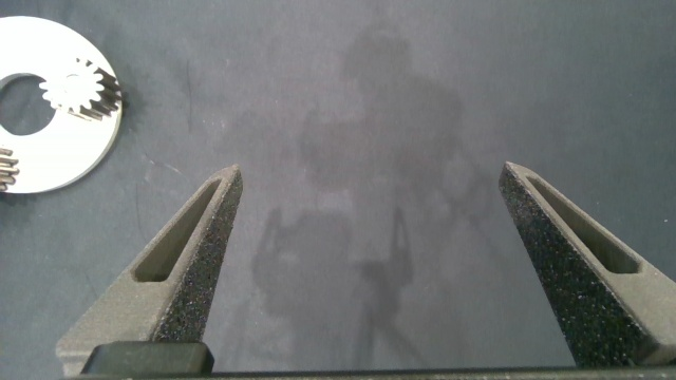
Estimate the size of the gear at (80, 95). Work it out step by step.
True size: about 4.4 cm
Opposite edges: (61, 109), (111, 75)
Apparent size = sqrt((111 - 61)^2 + (109 - 75)^2) = 60 px
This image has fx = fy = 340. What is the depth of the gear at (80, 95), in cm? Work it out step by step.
Depth = focal length * true size / apparent size = 340 * 4.4 / 60 = 24.9 cm
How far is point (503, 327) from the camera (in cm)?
29.2
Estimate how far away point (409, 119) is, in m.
0.298
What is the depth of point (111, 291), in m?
0.073
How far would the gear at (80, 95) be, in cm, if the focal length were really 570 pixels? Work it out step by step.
Depth = focal length * true size / apparent size = 570 * 4.4 / 60 = 41.8 cm
